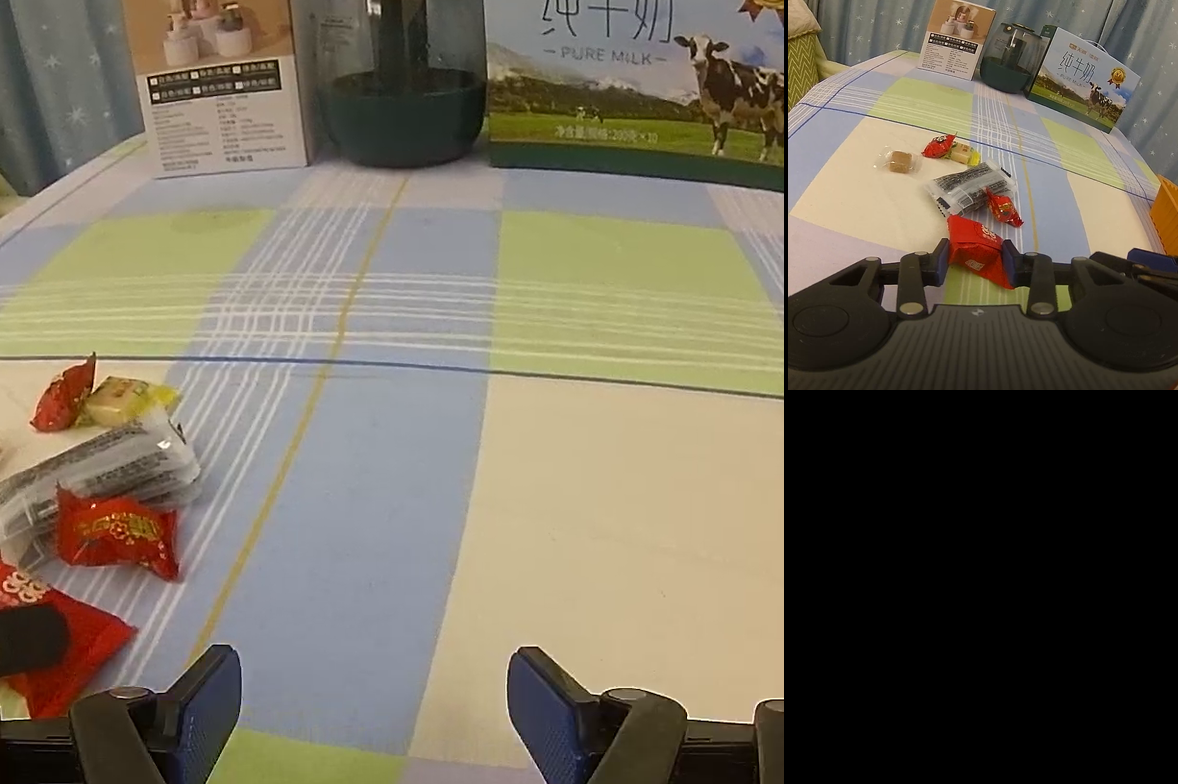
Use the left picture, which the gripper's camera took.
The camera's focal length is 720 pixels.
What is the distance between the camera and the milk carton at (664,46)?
0.439 meters

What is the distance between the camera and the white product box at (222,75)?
0.510 meters

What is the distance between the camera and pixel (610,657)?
0.193 meters

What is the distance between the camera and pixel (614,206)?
0.447 meters

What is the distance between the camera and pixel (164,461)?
0.252 meters

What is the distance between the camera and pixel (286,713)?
0.187 meters

